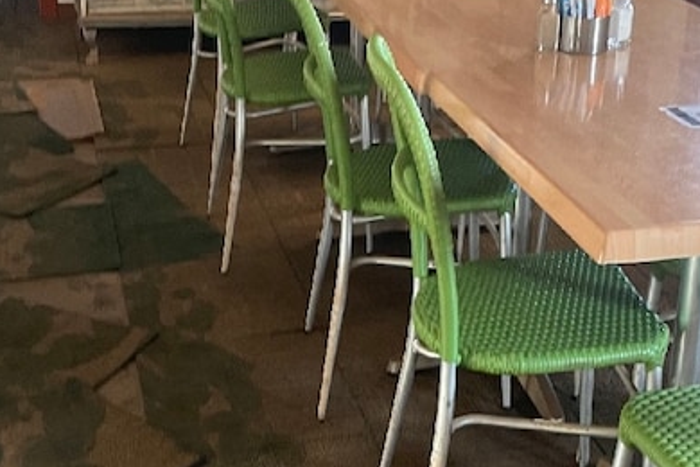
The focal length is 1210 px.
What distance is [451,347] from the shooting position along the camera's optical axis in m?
1.83

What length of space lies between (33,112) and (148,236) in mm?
1158

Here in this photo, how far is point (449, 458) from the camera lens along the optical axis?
7.95 ft

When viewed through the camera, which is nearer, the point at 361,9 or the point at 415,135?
the point at 415,135

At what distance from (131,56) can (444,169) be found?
9.01 ft

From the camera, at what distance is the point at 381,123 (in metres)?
3.58

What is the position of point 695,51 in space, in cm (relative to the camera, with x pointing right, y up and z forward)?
(63, 33, 219)

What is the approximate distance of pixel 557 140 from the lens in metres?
1.73

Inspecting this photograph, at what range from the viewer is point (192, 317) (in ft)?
9.48

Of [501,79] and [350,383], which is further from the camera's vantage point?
[350,383]

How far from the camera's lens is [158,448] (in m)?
2.41

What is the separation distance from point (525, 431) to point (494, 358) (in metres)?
0.73

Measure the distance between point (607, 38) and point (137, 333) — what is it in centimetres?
130

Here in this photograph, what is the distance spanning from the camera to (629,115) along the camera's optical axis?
184cm

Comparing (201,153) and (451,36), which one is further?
(201,153)

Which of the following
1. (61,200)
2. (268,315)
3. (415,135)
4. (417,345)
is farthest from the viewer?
(61,200)

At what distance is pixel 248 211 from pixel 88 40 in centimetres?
183

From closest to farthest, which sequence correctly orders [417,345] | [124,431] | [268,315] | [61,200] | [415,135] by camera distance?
[415,135] < [417,345] < [124,431] < [268,315] < [61,200]

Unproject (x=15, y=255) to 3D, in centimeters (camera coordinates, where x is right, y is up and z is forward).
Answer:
(-88, -6, 318)

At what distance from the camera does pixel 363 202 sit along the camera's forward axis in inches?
91.7

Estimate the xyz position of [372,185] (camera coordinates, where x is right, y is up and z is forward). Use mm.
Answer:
(44, 94, 2378)

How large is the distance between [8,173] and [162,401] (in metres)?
1.42

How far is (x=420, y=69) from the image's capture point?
203 centimetres
